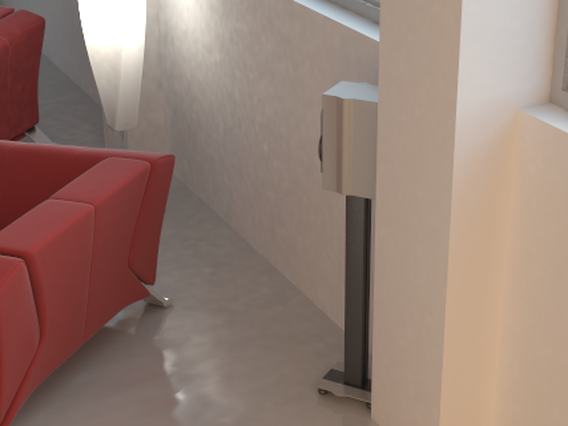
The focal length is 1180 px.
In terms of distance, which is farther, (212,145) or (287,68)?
(212,145)

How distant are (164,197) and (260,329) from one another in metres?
0.65

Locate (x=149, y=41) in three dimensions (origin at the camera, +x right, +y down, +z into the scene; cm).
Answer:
(-66, -84, 577)

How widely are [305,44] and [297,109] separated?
11.1 inches

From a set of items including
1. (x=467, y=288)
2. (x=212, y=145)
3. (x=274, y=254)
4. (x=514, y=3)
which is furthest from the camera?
(x=212, y=145)

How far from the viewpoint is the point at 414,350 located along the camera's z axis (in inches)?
145

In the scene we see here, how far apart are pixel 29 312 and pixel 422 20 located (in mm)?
1514

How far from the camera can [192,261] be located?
16.8 ft

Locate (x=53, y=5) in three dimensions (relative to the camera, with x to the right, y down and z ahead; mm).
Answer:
(-1459, -1312, 7433)

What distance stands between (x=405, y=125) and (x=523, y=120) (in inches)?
13.6

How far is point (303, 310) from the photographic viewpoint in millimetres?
4713

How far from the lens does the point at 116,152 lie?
4352mm

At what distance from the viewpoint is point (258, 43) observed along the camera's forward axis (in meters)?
4.74

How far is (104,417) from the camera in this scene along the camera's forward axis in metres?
4.05

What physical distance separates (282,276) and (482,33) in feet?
6.71

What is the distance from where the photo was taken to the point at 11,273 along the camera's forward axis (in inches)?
138

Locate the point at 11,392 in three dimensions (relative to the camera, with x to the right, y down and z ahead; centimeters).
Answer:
(-88, 58, 375)

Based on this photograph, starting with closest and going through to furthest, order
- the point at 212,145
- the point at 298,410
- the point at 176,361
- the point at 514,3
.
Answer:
the point at 514,3
the point at 298,410
the point at 176,361
the point at 212,145

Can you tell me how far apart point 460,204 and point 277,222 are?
5.54 feet

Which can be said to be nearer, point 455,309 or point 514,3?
point 514,3

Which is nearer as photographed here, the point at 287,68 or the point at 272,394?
the point at 272,394

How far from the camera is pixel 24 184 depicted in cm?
444

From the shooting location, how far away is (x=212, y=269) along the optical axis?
504cm
